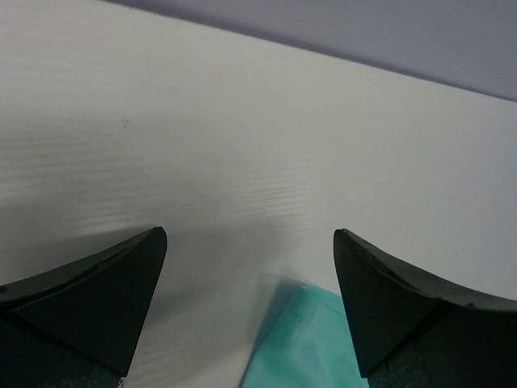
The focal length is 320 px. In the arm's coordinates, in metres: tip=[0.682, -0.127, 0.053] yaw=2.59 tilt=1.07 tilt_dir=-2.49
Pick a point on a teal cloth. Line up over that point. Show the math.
Teal cloth: pixel (305, 352)
Going straight down, the gripper lands at: (221, 232)
Error right in the picture: about 0.063 m
Error up in the picture: about -0.078 m
Picture right, in the arm's axes = (cos(yaw), sin(yaw)) = (cos(2.59), sin(2.59)) = (-0.852, 0.524)
Picture up, in the arm's axes = (-sin(yaw), cos(yaw)) = (-0.524, -0.852)
Move = error right * picture right + error up * picture up = 0.063 * (-0.852, 0.524) + (-0.078) * (-0.524, -0.852) = (-0.013, 0.099) m
Target = tip + move = (0.682, -0.127) + (-0.013, 0.099) = (0.669, -0.028) m
Length of the move = sqrt((-0.013)^2 + 0.099^2) = 0.100 m
Already lined up (within 0.02 m)? 0.100 >= 0.02, so no
